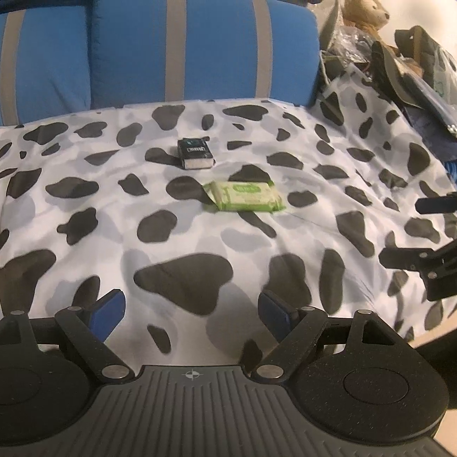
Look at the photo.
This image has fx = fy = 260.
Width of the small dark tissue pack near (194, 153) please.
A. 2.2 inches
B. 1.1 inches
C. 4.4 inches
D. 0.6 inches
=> A
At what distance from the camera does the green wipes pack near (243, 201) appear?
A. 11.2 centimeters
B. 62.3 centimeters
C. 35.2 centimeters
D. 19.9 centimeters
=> C
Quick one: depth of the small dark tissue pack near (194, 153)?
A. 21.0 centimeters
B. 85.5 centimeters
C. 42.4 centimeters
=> C
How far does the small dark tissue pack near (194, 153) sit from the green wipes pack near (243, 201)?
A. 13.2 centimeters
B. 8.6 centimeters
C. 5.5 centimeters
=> A
